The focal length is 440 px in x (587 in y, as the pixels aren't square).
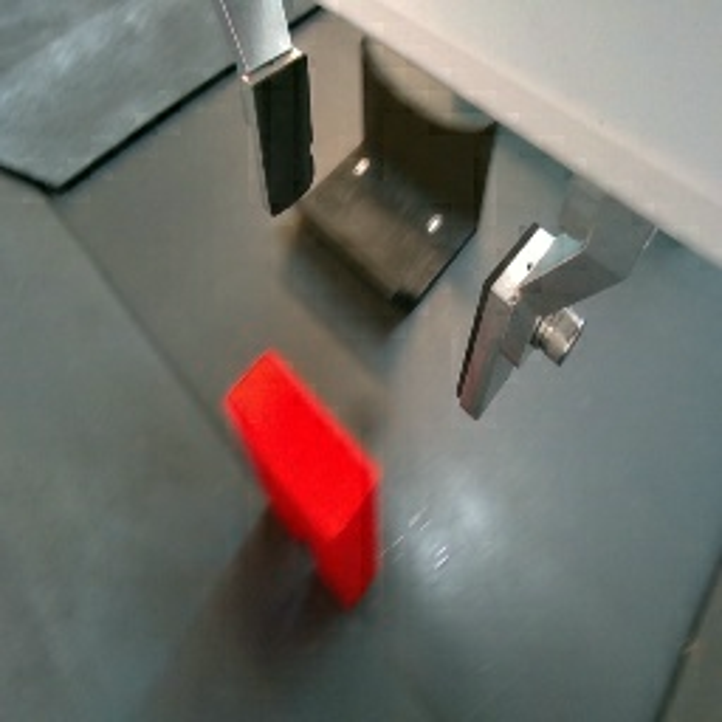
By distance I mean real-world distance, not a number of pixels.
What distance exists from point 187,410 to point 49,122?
0.267 metres

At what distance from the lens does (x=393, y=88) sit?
33.2 cm

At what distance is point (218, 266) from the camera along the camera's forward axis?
345mm

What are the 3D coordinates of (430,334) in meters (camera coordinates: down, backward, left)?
(-0.014, -0.308, -0.054)

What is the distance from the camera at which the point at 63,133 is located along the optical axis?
38.7 centimetres

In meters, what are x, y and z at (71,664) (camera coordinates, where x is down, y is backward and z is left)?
(0.078, -0.149, 0.096)

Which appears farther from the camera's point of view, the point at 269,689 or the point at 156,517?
the point at 156,517

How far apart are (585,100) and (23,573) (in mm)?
204

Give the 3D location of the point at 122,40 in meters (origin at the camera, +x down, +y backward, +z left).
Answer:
(-0.225, -0.408, 0.216)

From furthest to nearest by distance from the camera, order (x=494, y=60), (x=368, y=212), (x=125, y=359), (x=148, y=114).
(x=148, y=114) → (x=368, y=212) → (x=125, y=359) → (x=494, y=60)

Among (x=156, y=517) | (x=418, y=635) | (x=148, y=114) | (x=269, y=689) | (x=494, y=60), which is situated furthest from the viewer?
(x=148, y=114)

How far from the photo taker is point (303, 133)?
15.4cm

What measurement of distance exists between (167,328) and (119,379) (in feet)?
0.218

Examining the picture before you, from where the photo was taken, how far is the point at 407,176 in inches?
14.33

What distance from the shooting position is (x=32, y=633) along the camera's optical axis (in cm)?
15.0

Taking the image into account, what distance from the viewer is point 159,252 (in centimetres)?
35.5

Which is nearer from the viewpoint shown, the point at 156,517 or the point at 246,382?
the point at 246,382

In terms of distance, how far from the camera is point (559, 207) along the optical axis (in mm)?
351

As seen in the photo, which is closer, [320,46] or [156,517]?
[156,517]

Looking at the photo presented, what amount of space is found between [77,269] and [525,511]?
333 mm

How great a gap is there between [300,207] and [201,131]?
0.166 m

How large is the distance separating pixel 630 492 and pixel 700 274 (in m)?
0.151

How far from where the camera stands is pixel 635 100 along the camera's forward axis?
62 millimetres
